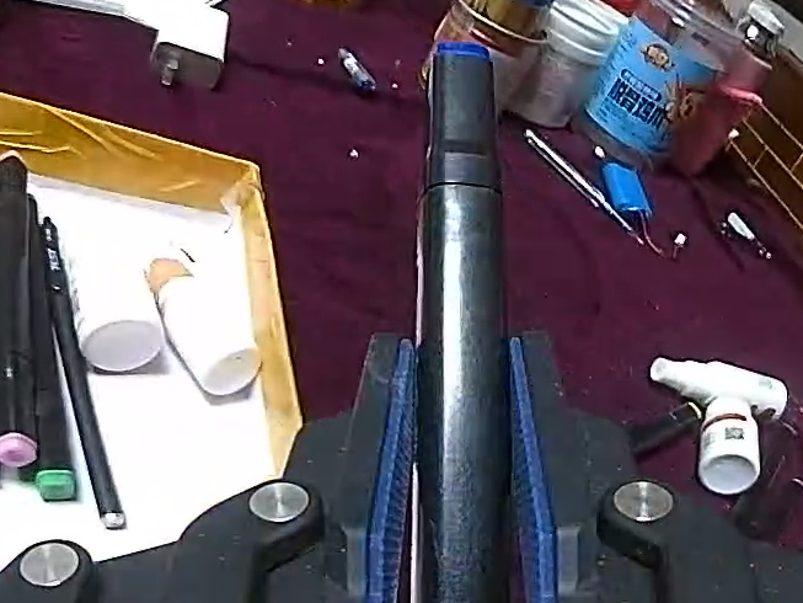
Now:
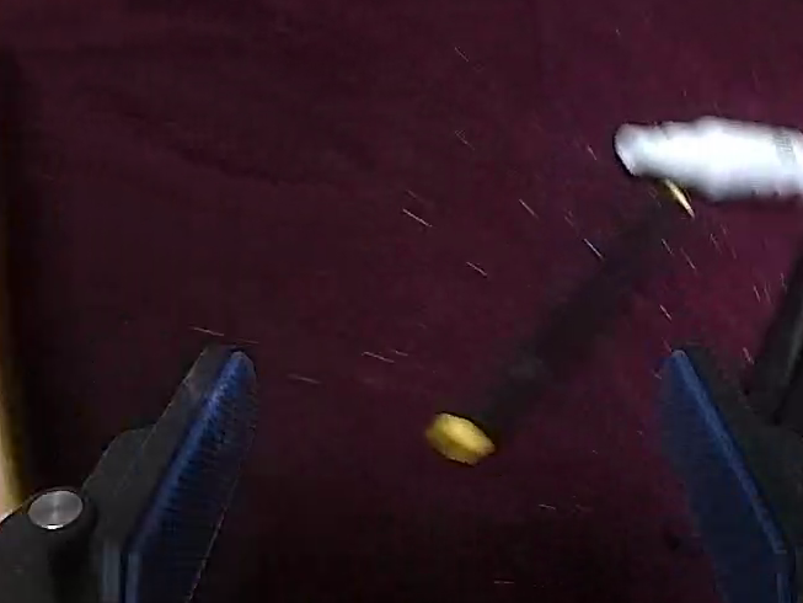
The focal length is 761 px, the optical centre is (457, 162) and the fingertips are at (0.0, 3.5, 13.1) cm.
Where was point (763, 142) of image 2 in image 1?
[751, 379]
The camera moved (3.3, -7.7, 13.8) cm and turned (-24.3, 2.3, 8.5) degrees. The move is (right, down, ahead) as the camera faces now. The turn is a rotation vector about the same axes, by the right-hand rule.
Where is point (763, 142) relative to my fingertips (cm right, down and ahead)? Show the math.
Match in image 1: (751, 379)
Lens distortion: too large to triangulate
Estimated depth: about 32.0 cm
Right of the camera: about 13.6 cm
Down from the camera: about -0.9 cm
From the fingertips = (right, down, depth) - fingertips = (13.6, -0.9, 32.0) - (0.0, 3.5, 13.1) = (13.6, -4.4, 18.9) cm
Between the fingers? no
